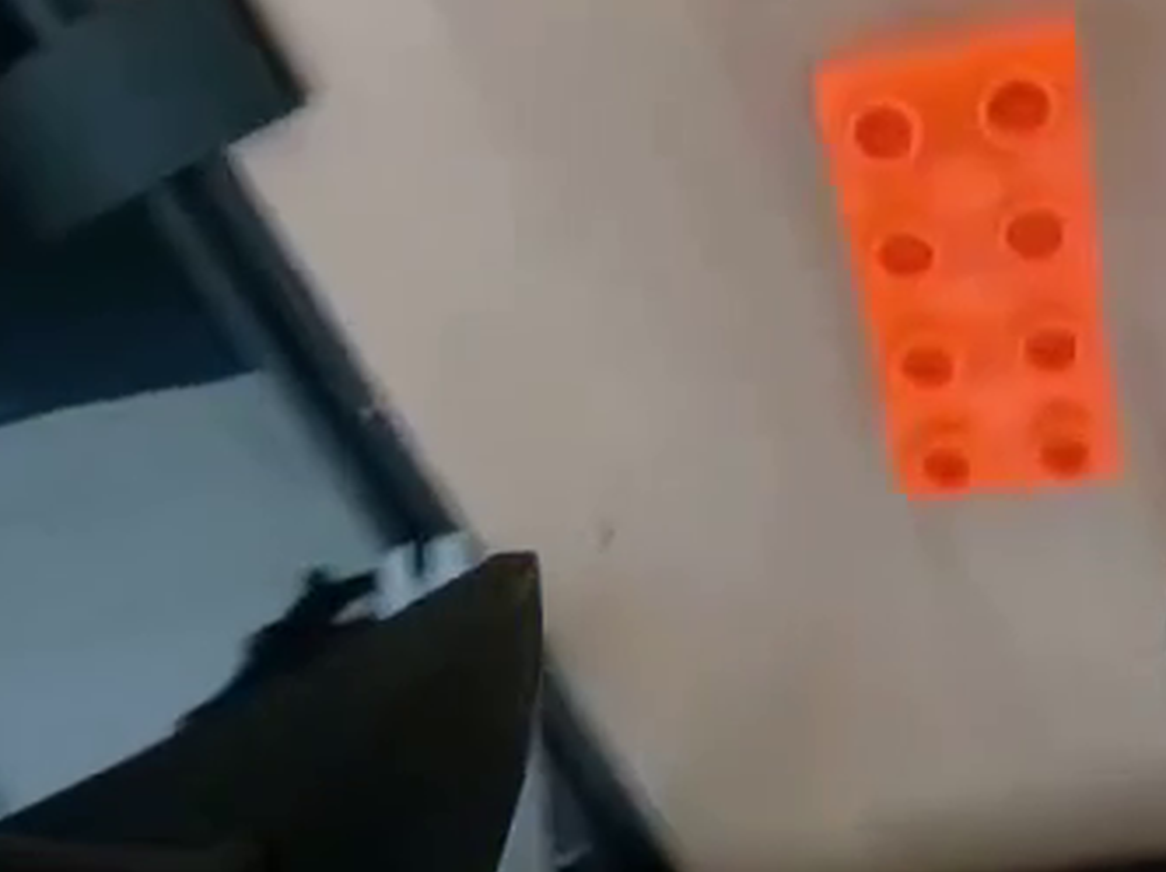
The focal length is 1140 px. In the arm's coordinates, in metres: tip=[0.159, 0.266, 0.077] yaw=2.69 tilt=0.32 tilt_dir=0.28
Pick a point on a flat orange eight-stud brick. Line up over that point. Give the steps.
Flat orange eight-stud brick: pixel (971, 253)
Spot straight below the gripper: (918, 331)
Offset right in the picture ≈ 0.006 m
Offset up in the picture ≈ 0.012 m
Picture right, in the arm's axes = (cos(yaw), sin(yaw)) = (cos(2.69), sin(2.69)) = (-0.900, 0.436)
Picture up, in the arm's axes = (-sin(yaw), cos(yaw)) = (-0.436, -0.900)
Move = offset right · picture right + offset up · picture up = 0.006 · (-0.900, 0.436) + 0.012 · (-0.436, -0.900) = (-0.011, -0.008) m
Target = tip + move = (0.159, 0.266) + (-0.011, -0.008) = (0.148, 0.258) m
Length of the move = √((-0.011)² + (-0.008)²) = 0.014 m
Already lined up (within 0.02 m)? 0.014 < 0.02, so yes
